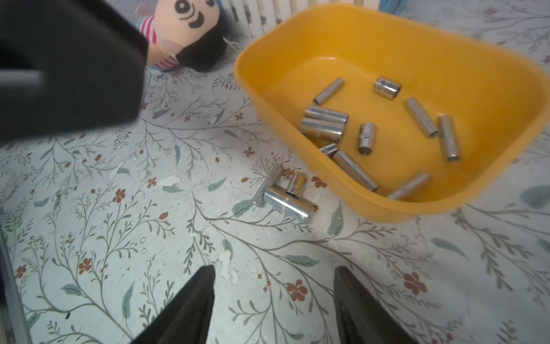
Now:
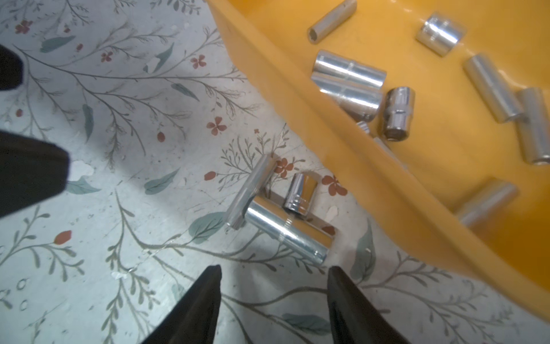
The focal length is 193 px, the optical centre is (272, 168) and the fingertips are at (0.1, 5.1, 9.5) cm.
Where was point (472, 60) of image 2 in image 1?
[408, 101]
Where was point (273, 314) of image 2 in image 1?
[280, 255]
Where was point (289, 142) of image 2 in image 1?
[292, 158]
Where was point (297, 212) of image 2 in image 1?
[292, 194]
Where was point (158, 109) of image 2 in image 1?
[216, 144]
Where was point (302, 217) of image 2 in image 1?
[296, 197]
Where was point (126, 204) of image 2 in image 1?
[197, 197]
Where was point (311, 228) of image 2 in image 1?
[300, 202]
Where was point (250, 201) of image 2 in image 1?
[266, 189]
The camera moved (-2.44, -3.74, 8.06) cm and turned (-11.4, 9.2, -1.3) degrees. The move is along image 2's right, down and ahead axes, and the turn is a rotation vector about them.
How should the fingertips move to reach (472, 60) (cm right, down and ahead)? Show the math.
In image 1: (408, 101)
Lens distortion: small
Without the rotation = (408, 101) rotated by (11.4, -9.2, 1.3) degrees = (377, 66)
Parallax in x = 377 - 472 = -95 px
Pixels from centre = 377 - 272 = 105 px
Depth = (focal length × move right - pixels from centre × move ahead) / parallax = (193 × (-2.44) - 105 × 8.06) / (-95) = (-470.92 - 846.3) / (-95) = -1317.22 / (-95) = 13.9 cm
Right of the camera ≈ 14.6 cm
Down from the camera ≈ -7.3 cm
From the fingertips = (right, down, depth) - fingertips = (14.6, -7.3, 13.9) - (0.1, 5.1, 9.5) = (14.5, -12.4, 4.4) cm
Would closing now pinch that exact spot? no
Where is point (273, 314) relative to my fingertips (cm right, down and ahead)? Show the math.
In image 1: (280, 255)
Lens distortion: small
Without the rotation = (280, 255) rotated by (11.4, -9.2, 1.3) degrees = (248, 212)
Parallax in y = 212 - 314 = -102 px
Pixels from centre = 212 - 168 = 44 px
Depth = (focal length × move down - pixels from centre × move ahead) / parallax = (193 × (-3.74) - 44 × 8.06) / (-102) = (-721.82 - 354.64) / (-102) = -1076.46 / (-102) = 10.6 cm
Right of the camera ≈ 0.1 cm
Down from the camera ≈ 7.5 cm
From the fingertips = (right, down, depth) - fingertips = (0.1, 7.5, 10.6) - (0.1, 5.1, 9.5) = (0.0, 2.4, 1.1) cm
Would closing now pinch that exact spot? no
